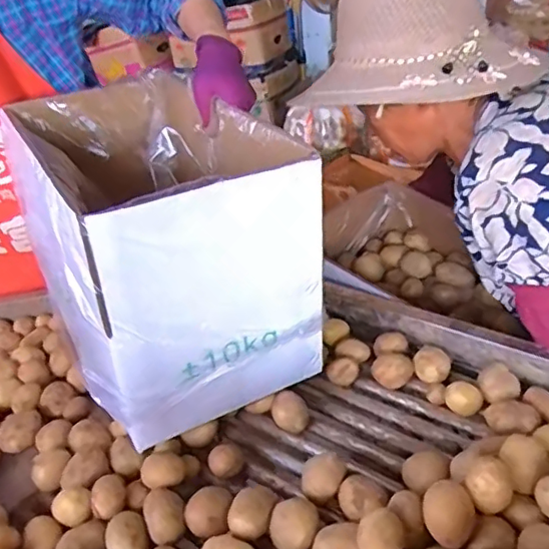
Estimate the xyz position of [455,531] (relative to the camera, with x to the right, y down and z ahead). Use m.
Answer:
(0.161, 0.229, 0.520)

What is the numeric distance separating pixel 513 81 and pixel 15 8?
73.0cm

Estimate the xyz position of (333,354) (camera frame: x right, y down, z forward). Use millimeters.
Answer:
(81, 110, 801)

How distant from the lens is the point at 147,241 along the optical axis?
53.3 centimetres

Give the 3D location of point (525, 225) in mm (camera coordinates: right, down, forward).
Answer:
(270, -52, 622)

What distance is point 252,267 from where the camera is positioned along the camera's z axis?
607mm

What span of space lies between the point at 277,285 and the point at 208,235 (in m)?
0.106

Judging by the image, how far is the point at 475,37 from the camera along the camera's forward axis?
65.9 centimetres

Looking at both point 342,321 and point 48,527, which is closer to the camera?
point 48,527

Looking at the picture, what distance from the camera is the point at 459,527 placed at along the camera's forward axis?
52.1 centimetres

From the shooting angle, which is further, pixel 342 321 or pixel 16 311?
pixel 16 311

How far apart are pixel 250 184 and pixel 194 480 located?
0.337 metres

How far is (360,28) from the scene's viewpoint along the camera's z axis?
2.478 feet

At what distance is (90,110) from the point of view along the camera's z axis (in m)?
0.878

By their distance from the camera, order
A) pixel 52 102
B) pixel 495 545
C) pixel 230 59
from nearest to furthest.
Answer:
1. pixel 495 545
2. pixel 230 59
3. pixel 52 102

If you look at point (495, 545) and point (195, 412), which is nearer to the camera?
point (495, 545)

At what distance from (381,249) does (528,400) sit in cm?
46.6

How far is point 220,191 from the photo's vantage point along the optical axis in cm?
53.6

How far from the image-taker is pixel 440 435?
67.5 centimetres

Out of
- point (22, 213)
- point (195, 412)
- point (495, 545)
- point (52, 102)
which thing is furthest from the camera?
point (22, 213)

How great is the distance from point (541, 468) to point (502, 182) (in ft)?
0.965

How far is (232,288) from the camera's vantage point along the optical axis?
0.610m
